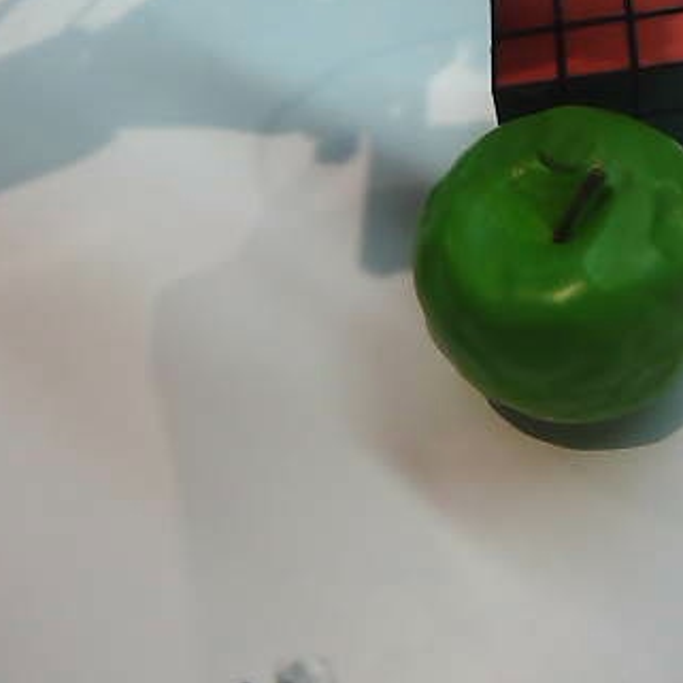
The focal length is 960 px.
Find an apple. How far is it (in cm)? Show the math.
Pixel: (573, 254)
Opposite edges: (464, 154), (681, 370)
Size in the image = √((681 - 464)² + (370 - 154)²) = 306 px
Real size ≈ 7.6 cm
Depth = focal length · real size / size in the image = 960 · 7.6 / 306 = 23.8 cm
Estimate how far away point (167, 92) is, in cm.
37.8
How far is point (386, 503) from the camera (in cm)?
28.0
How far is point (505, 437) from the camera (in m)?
0.28
